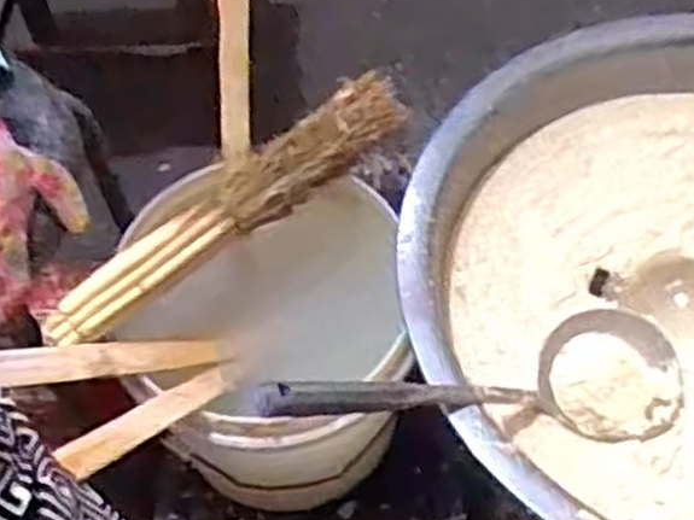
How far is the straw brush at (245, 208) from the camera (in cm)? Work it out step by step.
Edges: (43, 329), (396, 94)
Actual size parallel to the image plane ≈ 34.6 cm
Size in the image = sqrt((396 - 43)^2 + (329 - 94)^2) = 424 px
Focal length ≈ 960 px
Distance from the camera = focal length * actual size / size in the image = 960 * 34.6 / 424 = 78.3 cm
